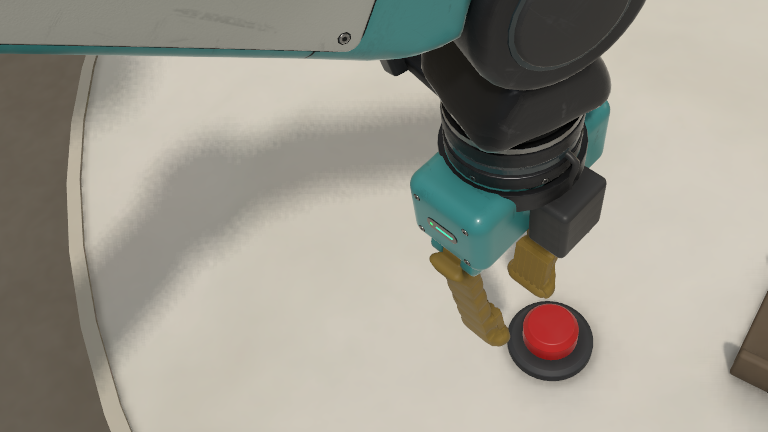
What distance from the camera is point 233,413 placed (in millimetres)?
611

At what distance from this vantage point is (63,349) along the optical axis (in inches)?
61.44

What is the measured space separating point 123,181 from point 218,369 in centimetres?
26.6

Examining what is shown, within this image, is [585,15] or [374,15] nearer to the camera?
[374,15]

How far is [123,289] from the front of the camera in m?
0.703

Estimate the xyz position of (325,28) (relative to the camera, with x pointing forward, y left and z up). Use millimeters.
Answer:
(206, 17, 53)

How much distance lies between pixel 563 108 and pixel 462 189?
0.064 meters

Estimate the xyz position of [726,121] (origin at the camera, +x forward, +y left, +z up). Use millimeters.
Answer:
(723, -340, 94)

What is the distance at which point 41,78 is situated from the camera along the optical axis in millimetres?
2122

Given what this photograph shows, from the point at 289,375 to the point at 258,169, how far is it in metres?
0.242

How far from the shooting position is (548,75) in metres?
0.259

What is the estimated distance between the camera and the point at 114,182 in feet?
2.589

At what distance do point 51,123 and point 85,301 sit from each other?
1.483 metres

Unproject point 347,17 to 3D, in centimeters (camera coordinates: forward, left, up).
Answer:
(20.7, 1.0, 5.6)

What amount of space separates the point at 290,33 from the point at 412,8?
0.038 meters

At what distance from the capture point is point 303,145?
0.783m

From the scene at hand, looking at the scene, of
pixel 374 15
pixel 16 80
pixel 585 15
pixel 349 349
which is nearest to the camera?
pixel 374 15

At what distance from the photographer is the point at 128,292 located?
2.297 feet

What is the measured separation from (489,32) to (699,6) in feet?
2.305

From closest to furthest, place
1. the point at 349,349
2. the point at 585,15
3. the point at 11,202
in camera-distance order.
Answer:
1. the point at 585,15
2. the point at 349,349
3. the point at 11,202

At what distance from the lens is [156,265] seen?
2.345ft

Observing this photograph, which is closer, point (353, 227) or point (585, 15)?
point (585, 15)

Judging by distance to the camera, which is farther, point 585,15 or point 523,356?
point 523,356
